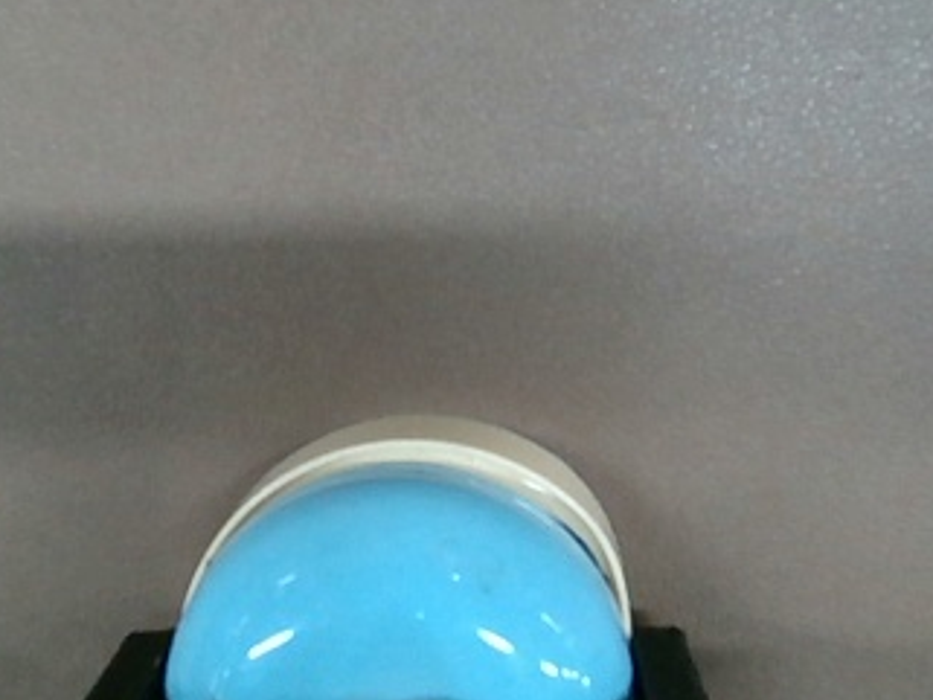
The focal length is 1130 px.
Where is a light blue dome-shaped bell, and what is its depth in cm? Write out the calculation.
Position in the image: (402, 663)
Edge pixels: (167, 684), (629, 684)
Span in pixels = 629 - 167 = 462 px
True span: about 5.3 cm
Depth = focal length * true span / span in pixels = 1130 * 5.3 / 462 = 13.0 cm
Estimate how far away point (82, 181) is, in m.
0.154
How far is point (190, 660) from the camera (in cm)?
12.6
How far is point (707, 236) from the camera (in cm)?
15.2
